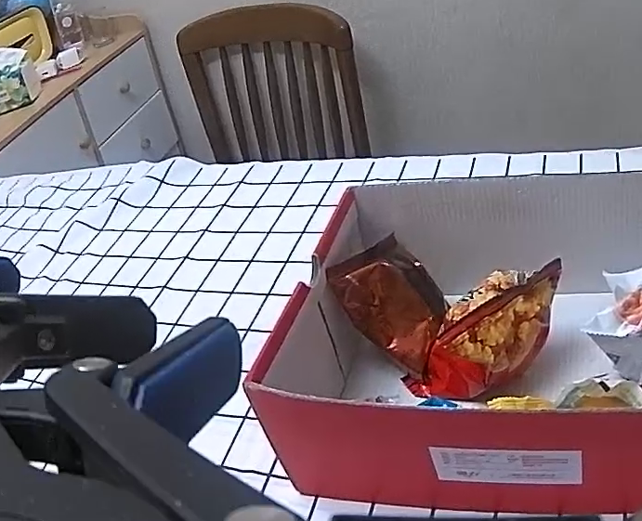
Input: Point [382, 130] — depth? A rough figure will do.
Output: Approximately 147 centimetres
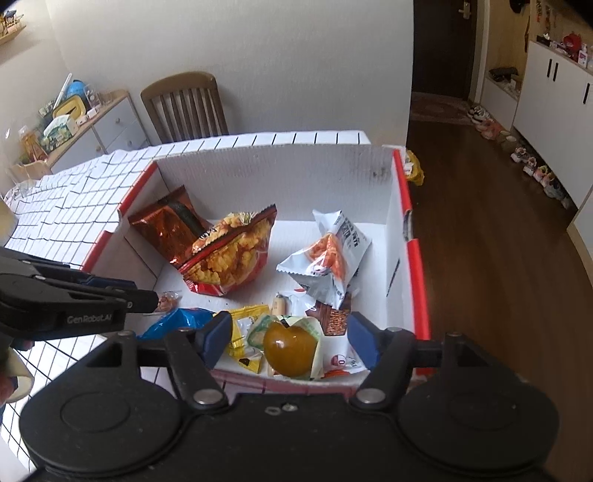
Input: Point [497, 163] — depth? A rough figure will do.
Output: Approximately 150 centimetres
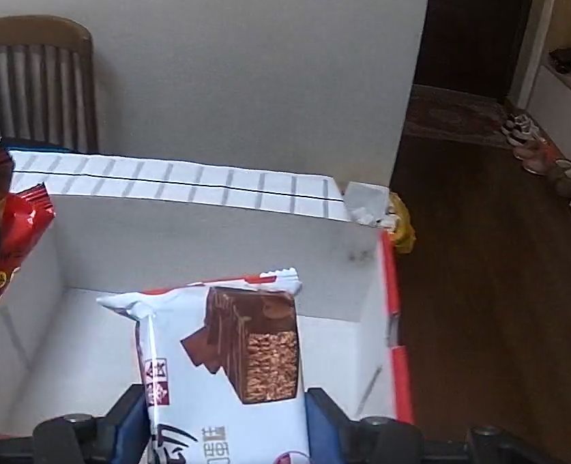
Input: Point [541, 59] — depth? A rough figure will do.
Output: Approximately 251 centimetres
